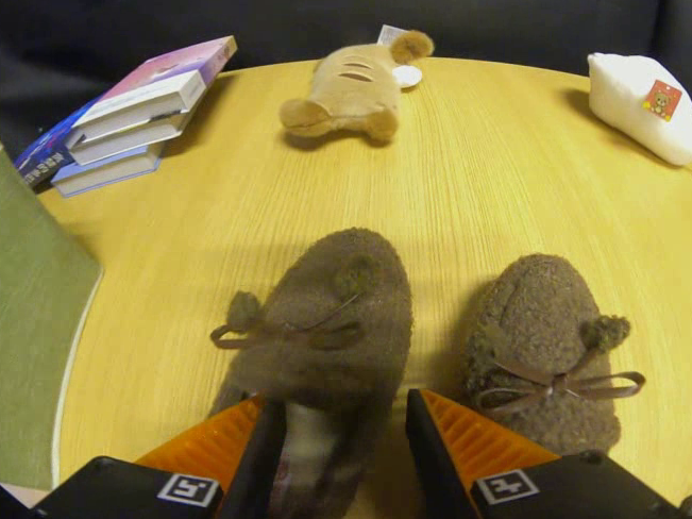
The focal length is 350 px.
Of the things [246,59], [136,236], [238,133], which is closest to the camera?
[136,236]

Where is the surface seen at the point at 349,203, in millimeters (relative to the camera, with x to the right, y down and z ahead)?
(3, -52, 279)

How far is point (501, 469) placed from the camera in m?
0.08

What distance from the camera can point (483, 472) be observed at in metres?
0.08

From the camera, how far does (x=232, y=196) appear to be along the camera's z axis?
0.31 m

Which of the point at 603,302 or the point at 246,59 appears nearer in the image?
the point at 603,302

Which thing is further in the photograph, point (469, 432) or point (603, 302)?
point (603, 302)

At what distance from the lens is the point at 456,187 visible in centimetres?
27.6

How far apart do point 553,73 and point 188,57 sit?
567mm

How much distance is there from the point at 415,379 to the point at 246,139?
1.094 feet

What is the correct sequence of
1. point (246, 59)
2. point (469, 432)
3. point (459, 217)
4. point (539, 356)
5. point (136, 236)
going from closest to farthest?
point (469, 432) < point (539, 356) < point (459, 217) < point (136, 236) < point (246, 59)

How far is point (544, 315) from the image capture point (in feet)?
0.46

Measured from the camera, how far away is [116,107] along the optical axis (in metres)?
0.28

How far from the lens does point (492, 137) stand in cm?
31.6

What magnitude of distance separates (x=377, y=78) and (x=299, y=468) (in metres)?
0.37

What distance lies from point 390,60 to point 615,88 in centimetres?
28.4

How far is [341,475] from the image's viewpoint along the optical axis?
0.385 feet

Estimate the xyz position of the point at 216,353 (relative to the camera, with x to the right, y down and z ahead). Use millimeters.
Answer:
(-87, 72, 215)

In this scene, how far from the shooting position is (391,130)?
31.2 cm

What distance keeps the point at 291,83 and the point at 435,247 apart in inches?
15.06

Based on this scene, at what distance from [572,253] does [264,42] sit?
2.060 feet

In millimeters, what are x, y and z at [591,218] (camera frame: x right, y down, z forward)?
(207, -39, 240)

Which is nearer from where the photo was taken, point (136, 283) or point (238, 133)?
point (136, 283)
